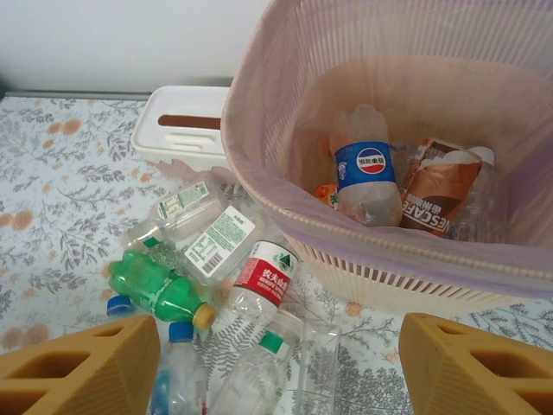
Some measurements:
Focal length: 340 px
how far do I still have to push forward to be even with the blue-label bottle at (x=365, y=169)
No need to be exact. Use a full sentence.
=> The forward offset of the blue-label bottle at (x=365, y=169) from the gripper's fingertips along the gripper's pointing direction is 9 inches.
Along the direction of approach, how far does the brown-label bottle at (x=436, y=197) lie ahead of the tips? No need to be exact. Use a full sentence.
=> The remaining forward travel before the fingers are even with the brown-label bottle at (x=436, y=197) is 8 inches.
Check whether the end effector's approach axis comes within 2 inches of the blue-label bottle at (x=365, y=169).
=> No
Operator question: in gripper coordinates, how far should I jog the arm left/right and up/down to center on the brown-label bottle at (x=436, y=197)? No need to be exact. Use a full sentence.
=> It's 5 inches to the right and 2 inches down in the gripper's frame.
